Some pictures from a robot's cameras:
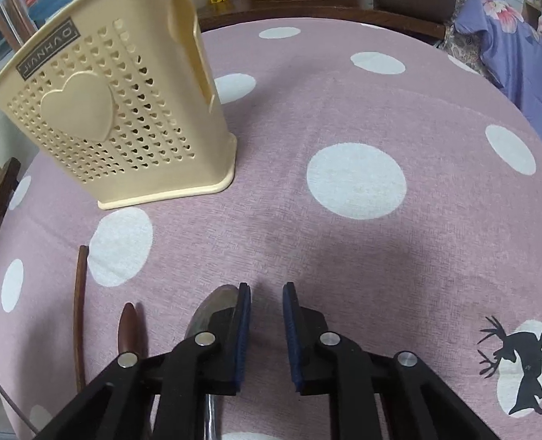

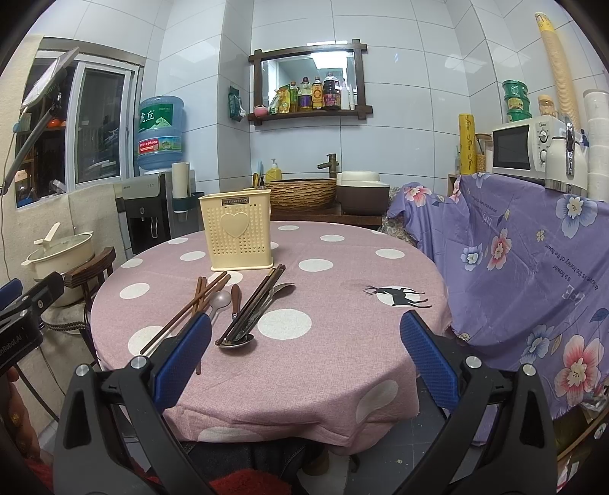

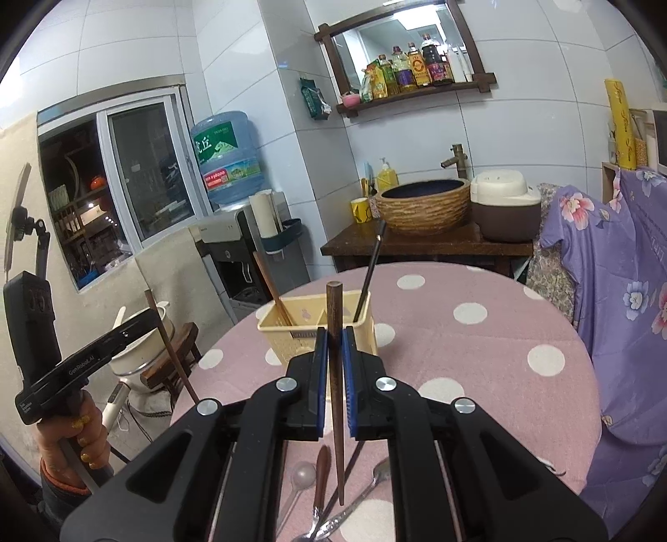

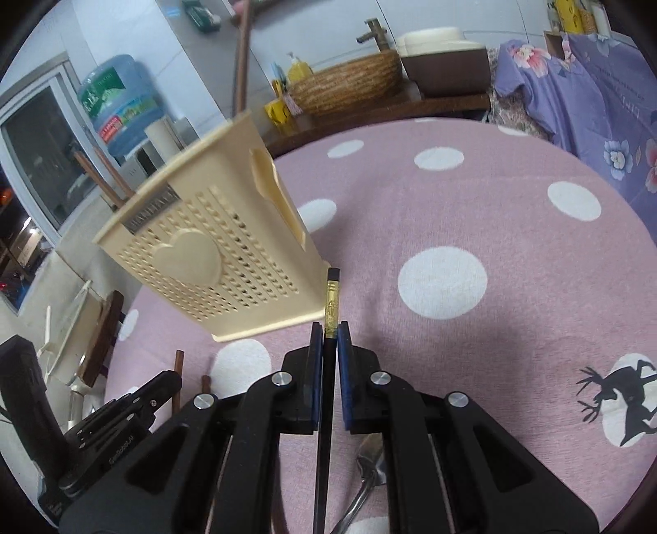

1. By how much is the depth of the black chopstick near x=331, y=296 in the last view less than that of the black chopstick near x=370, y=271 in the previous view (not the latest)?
7.0in
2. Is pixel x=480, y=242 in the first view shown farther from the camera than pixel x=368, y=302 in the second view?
No
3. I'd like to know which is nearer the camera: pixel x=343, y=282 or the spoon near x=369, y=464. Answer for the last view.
The spoon near x=369, y=464
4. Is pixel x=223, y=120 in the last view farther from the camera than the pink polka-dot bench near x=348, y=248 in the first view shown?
Yes
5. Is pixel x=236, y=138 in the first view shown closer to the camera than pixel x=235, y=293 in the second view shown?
Yes
